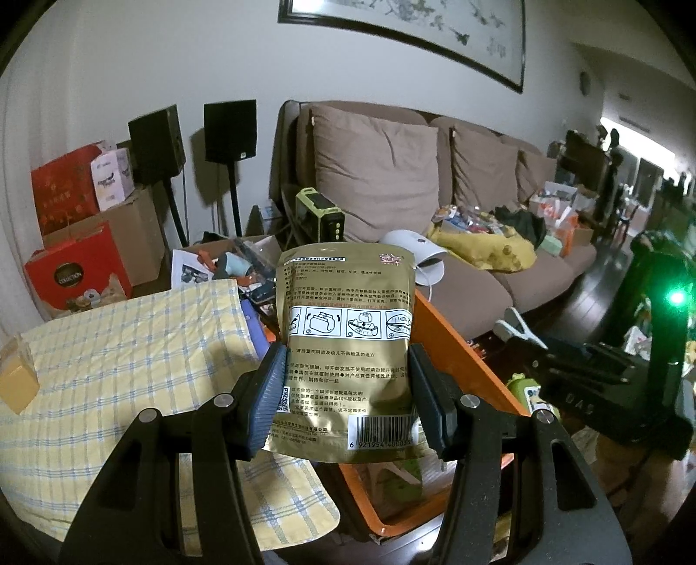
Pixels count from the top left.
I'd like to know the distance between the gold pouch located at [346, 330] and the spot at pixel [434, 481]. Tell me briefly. Just about 28.4 cm.
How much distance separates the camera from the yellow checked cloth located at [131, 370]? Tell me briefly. It's about 25.6 cm away.
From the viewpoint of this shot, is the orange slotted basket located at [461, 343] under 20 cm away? nope
